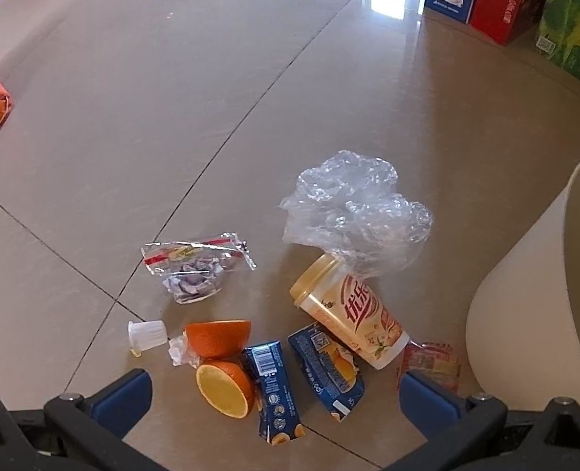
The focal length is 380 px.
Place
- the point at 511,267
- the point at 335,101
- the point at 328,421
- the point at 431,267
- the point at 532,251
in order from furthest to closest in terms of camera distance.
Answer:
the point at 335,101 → the point at 431,267 → the point at 328,421 → the point at 511,267 → the point at 532,251

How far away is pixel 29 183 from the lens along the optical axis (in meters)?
0.614

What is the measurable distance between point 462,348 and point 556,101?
0.537m

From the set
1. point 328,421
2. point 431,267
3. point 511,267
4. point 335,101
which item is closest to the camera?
point 511,267

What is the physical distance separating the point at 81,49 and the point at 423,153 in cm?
82.4

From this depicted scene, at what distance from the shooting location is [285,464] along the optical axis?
1.303ft

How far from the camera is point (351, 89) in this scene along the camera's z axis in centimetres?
61.4

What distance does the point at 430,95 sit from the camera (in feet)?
1.966

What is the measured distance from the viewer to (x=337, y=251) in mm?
417

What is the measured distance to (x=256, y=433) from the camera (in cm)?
41.4

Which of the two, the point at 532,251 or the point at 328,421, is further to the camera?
the point at 328,421

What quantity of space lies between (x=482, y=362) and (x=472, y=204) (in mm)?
237

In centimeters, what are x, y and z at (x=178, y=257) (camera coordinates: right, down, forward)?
(-13.3, 2.4, 44.6)

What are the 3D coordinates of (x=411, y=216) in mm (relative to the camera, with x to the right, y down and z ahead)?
(130, -23, 400)

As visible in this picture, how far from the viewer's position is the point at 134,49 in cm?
73.2

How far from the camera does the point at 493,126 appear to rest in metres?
0.568

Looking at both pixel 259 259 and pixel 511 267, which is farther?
pixel 259 259

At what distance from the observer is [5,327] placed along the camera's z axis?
1.649 feet

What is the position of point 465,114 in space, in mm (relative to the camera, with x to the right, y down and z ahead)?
(295, -212, 580)

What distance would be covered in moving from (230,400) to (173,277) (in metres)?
0.168

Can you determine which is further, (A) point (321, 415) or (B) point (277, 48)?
(B) point (277, 48)

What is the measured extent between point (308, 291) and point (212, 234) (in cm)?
18.5

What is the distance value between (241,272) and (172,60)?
481mm
